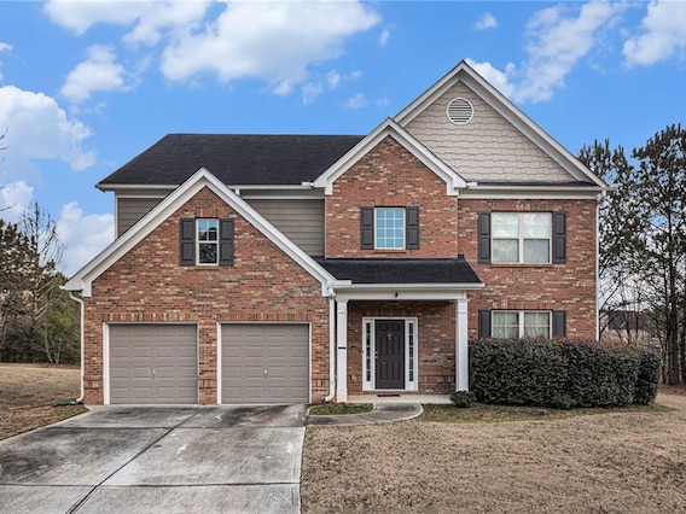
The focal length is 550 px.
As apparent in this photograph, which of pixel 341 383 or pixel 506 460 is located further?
pixel 341 383

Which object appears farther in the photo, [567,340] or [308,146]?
[308,146]

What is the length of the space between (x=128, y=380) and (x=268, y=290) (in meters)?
4.18

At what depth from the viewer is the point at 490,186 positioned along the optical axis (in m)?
16.0

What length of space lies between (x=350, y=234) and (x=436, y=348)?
4011 millimetres

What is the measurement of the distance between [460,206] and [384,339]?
176 inches

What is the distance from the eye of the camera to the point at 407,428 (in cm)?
1112

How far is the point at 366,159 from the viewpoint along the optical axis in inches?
615

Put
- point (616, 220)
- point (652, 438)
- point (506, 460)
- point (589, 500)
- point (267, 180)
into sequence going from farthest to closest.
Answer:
point (616, 220), point (267, 180), point (652, 438), point (506, 460), point (589, 500)

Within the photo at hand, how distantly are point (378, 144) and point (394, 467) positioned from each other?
958 centimetres

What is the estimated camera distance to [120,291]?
1394 cm

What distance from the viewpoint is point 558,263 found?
52.9ft

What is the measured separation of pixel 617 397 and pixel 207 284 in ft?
35.6

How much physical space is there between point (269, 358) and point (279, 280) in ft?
6.58

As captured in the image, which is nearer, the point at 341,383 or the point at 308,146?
the point at 341,383

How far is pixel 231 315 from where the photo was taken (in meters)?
14.0

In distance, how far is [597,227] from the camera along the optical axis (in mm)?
16352

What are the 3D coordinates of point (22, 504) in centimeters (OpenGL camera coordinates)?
(-408, -316, -716)

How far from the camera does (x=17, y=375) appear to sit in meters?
21.1

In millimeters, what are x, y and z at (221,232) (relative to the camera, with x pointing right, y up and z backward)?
(-3048, 624, -13984)

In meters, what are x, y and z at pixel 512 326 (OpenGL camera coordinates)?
(5.02, -2.05, -16.23)

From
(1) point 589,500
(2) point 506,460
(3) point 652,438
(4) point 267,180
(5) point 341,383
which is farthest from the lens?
(4) point 267,180

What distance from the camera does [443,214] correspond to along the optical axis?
51.3 feet
